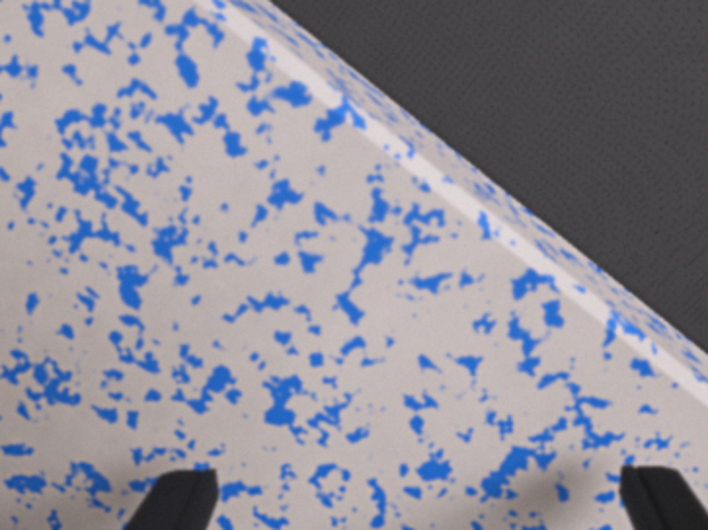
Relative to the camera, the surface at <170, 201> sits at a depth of 9.8 centimetres.
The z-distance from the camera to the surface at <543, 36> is 90.6 centimetres.
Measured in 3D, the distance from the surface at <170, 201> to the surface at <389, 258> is 2.9 centimetres.
